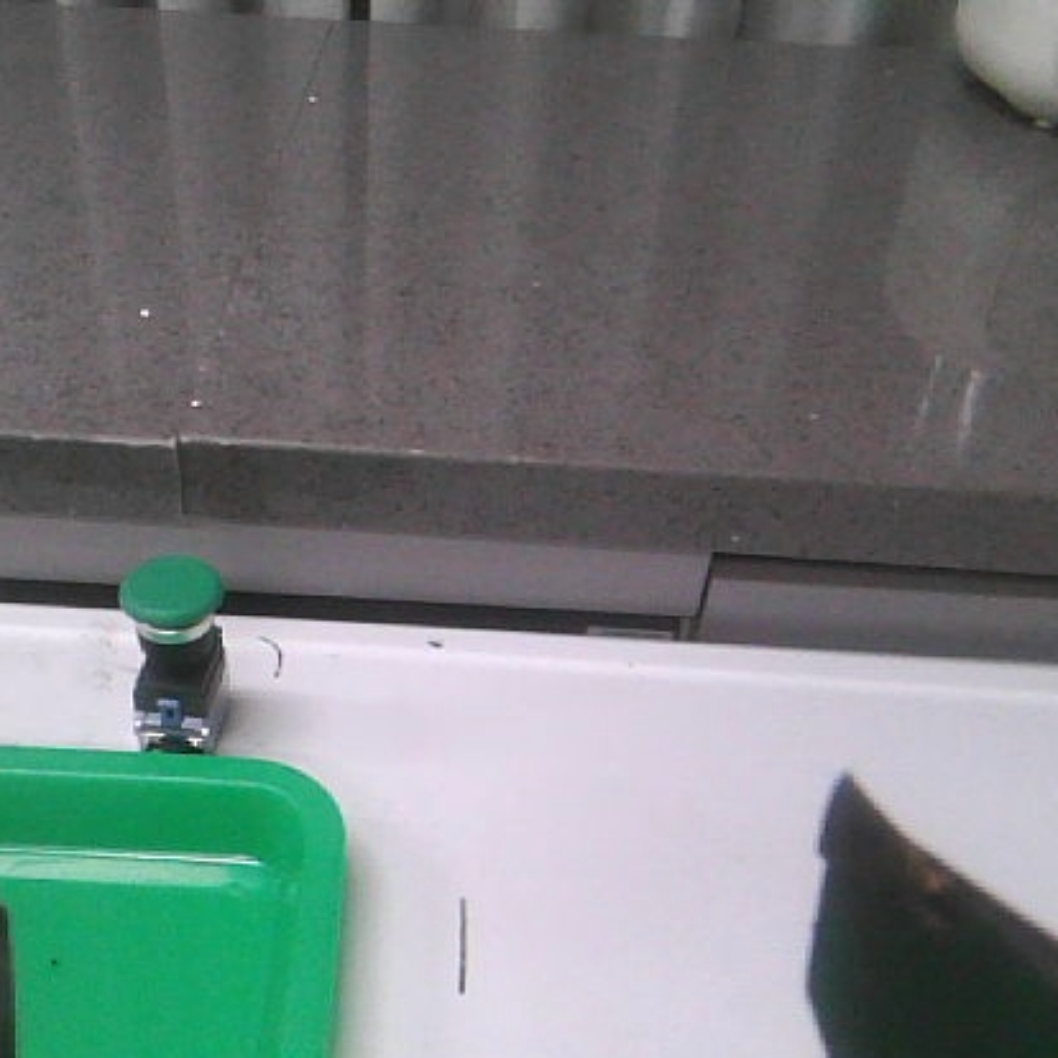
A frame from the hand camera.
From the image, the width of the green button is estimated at 3.7 cm.
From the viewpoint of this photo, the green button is 46.1 cm away.
